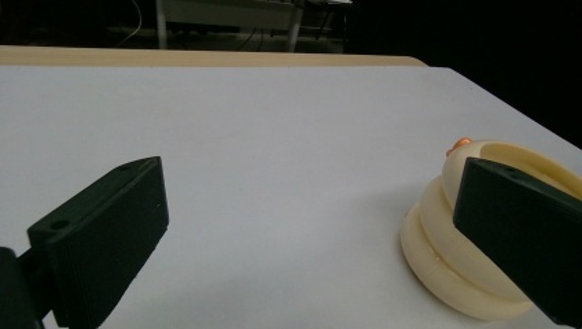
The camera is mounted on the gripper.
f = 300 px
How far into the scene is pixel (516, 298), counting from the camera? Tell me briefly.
Approximately 7.3 inches.
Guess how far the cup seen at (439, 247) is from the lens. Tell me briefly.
Close to 7.8 inches.
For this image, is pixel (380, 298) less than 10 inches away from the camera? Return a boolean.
true
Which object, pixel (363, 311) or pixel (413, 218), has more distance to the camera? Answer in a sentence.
The more distant is pixel (413, 218).
